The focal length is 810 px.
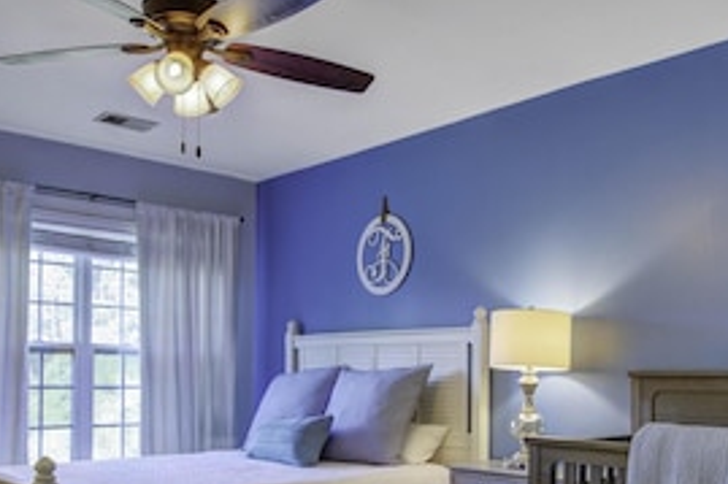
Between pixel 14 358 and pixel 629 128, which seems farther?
pixel 14 358

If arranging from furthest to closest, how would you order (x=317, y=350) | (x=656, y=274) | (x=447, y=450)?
(x=317, y=350), (x=447, y=450), (x=656, y=274)

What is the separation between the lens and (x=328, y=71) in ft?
9.04

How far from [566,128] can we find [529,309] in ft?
2.87

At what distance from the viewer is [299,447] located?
3.73 metres

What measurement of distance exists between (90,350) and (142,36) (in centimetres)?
214

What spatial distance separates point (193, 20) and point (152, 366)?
9.26 feet

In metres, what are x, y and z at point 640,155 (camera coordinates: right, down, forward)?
(1.19, -0.35, 3.56)

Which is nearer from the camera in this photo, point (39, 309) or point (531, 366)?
point (531, 366)

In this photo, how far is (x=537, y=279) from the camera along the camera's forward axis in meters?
3.90

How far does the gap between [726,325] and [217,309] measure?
10.4ft

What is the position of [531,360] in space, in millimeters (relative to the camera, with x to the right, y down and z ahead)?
(729, 523, 3447)

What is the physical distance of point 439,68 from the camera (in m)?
3.66

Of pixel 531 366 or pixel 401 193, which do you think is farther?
pixel 401 193

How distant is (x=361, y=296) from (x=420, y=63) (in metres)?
1.65

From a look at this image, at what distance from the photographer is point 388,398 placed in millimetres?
3911

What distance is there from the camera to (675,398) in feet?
10.4

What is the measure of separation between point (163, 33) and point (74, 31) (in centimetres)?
84

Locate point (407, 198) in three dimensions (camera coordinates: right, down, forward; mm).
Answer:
(248, -218, 4628)

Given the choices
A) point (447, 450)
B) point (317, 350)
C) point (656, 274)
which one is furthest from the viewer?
point (317, 350)

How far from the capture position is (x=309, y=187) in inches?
209

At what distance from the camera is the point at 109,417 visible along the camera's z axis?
4.78 meters

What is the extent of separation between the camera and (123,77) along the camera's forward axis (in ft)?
12.5
